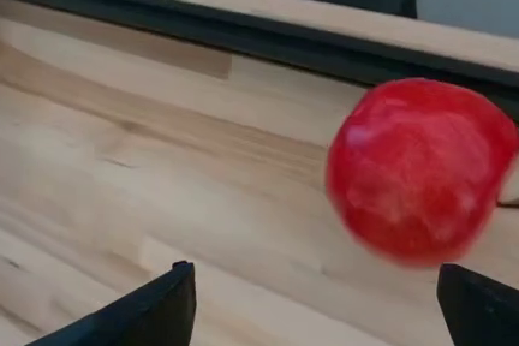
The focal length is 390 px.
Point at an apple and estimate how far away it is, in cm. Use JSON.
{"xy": [422, 167], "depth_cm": 13.8}
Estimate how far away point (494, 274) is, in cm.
20.1
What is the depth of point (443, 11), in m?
0.211
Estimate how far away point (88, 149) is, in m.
0.291
